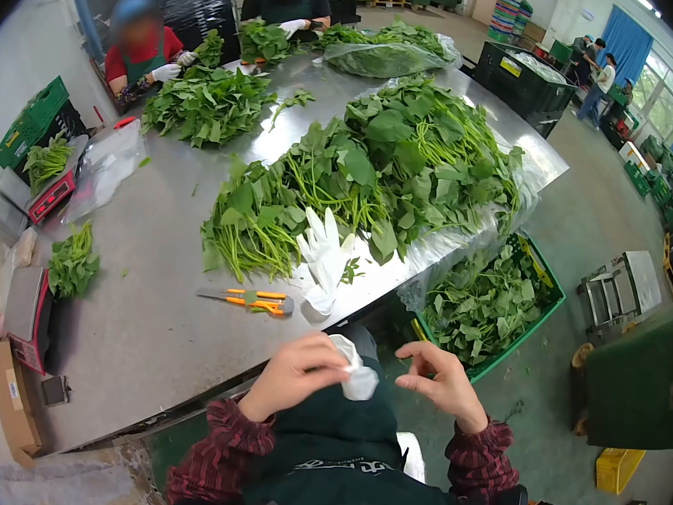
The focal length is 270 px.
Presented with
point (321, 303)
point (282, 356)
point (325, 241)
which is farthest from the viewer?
point (325, 241)

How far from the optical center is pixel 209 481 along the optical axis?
224 millimetres

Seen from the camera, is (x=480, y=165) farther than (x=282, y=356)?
Yes

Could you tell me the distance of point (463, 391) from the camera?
0.276m

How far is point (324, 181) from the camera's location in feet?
1.815

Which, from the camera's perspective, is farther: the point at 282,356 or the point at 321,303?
the point at 321,303

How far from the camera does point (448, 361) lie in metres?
0.287

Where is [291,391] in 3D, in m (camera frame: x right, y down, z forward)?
(-0.050, 0.154, 0.269)

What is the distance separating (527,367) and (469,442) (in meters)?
1.409

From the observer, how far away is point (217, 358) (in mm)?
458

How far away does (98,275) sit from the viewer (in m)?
0.537

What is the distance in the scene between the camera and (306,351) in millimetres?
277

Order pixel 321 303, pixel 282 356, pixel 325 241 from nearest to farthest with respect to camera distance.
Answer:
pixel 282 356 < pixel 321 303 < pixel 325 241

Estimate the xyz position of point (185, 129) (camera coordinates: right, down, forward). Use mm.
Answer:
(-506, -424, 743)

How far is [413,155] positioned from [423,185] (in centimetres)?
6.7

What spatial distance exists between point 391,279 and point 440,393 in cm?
29.5

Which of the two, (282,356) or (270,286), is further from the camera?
(270,286)

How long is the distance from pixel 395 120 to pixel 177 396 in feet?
2.393

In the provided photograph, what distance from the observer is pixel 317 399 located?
1.606 feet

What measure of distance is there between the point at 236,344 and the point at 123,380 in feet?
1.041

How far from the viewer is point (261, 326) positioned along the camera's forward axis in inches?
19.38

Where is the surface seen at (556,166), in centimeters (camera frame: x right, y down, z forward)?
(86.4, -35.7, 76.7)

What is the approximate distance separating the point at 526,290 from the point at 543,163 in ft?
1.567
